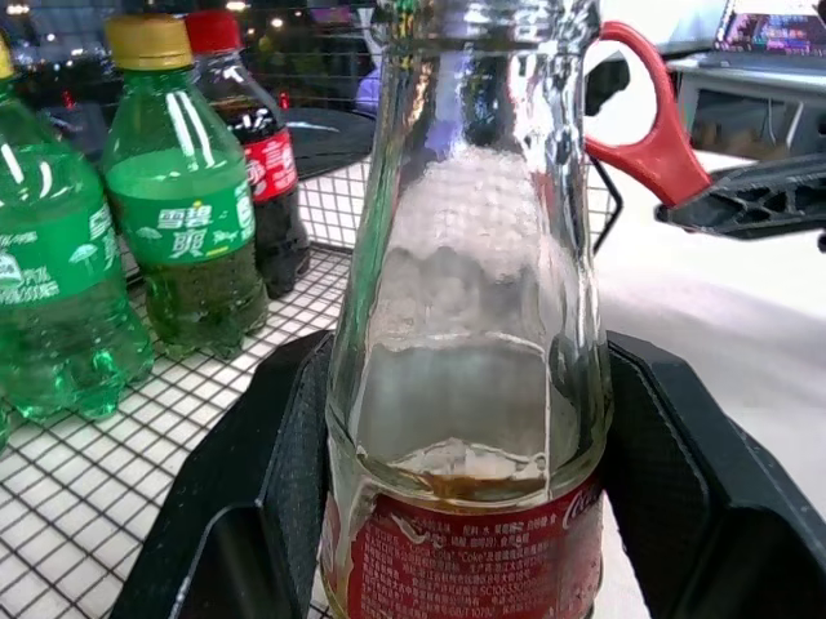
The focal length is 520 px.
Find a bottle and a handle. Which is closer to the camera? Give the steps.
Bottle: pixel (173, 161), depth ≈ 22.5 cm
Handle: pixel (661, 160), depth ≈ 17.9 cm
Comparison: 17.9 < 22.5
Closer to the camera: handle
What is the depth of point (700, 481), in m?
0.060
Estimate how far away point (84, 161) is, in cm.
22.1
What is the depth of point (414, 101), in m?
0.074
